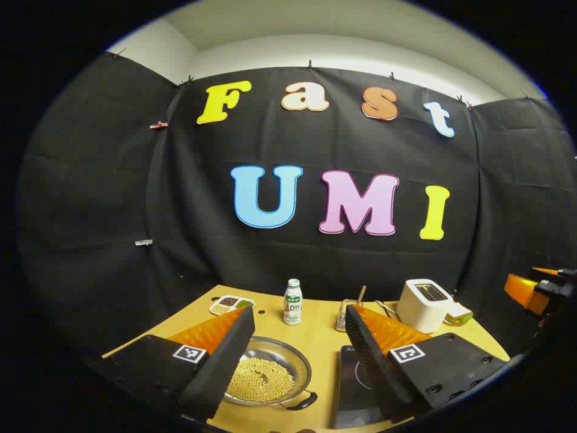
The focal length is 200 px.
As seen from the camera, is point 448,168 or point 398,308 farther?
point 448,168

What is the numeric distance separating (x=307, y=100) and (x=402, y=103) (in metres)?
0.51

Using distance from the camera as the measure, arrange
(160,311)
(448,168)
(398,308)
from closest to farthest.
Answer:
(398,308) < (448,168) < (160,311)

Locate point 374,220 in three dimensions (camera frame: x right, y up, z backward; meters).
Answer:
(0.376, -0.019, -0.787)

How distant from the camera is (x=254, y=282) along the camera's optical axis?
86.6 centimetres

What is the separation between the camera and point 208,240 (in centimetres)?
84.6

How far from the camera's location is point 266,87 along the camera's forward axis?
2.596 feet

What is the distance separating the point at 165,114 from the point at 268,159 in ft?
2.73

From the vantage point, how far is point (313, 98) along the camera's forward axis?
768 millimetres

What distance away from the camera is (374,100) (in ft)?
2.39

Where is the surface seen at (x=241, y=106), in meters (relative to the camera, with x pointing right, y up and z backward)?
(-0.253, 0.646, -0.822)

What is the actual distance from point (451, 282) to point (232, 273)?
3.889 feet

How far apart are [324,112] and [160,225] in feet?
3.47

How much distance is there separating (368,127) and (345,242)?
2.023ft

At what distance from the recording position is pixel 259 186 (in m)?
0.84

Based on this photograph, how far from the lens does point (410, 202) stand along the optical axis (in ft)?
2.47

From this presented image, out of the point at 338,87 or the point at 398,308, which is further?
the point at 338,87

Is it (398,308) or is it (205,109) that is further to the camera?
(205,109)

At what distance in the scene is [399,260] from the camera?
779 millimetres

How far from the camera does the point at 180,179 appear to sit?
858 millimetres

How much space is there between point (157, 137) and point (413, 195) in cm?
144.7

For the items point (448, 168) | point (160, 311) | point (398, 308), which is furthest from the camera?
point (160, 311)

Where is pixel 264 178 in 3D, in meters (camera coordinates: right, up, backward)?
(-0.109, 0.189, -0.835)
